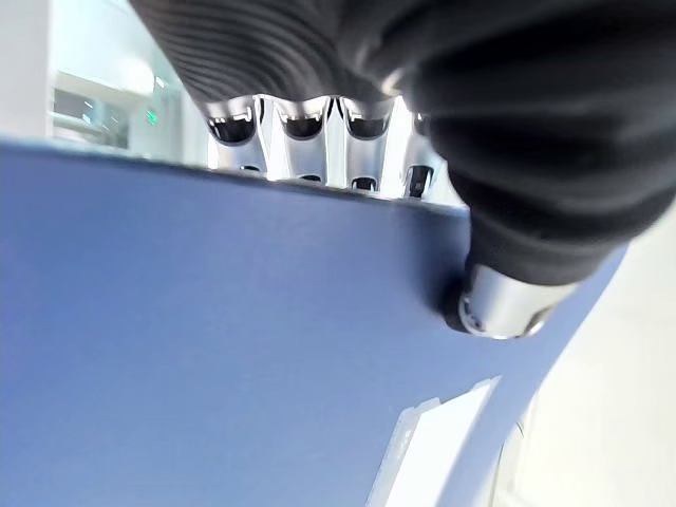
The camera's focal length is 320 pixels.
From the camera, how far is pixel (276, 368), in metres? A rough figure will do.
0.08 m
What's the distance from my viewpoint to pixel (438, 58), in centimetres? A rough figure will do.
6 cm
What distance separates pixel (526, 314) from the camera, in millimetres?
85 mm
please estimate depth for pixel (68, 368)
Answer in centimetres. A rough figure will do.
7 cm
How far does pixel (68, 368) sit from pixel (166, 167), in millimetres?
47 mm
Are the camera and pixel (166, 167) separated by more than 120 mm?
nope
